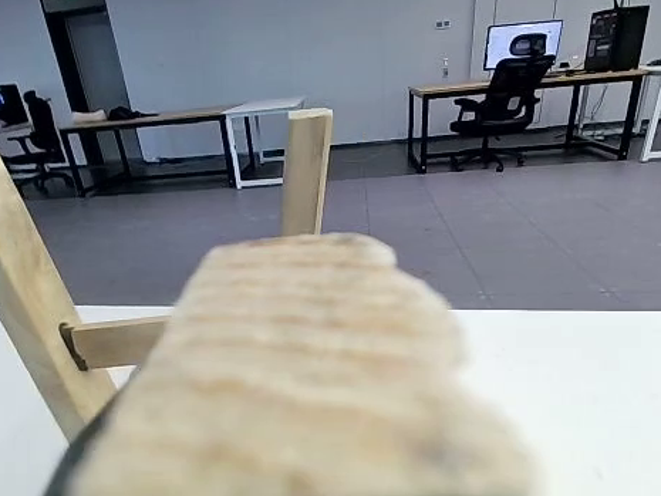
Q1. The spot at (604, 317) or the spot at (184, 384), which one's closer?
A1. The spot at (184, 384)

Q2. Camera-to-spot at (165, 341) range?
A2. 8.3 centimeters

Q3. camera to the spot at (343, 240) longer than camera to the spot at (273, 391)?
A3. Yes

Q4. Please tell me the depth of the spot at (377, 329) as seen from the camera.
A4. 8.6 centimeters

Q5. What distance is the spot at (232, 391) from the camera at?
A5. 6.9 centimeters

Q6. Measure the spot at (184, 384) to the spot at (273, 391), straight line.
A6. 1.6 centimeters

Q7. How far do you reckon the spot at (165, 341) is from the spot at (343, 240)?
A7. 4.8 centimeters

